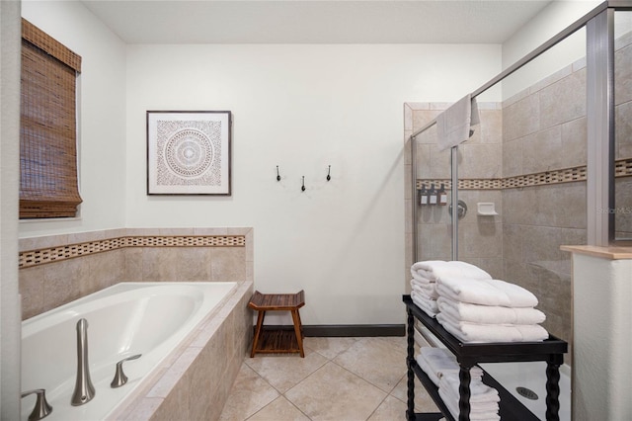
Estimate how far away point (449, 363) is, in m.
1.13
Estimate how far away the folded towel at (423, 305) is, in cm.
115.1
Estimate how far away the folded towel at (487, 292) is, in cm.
90.6
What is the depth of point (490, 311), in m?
0.89
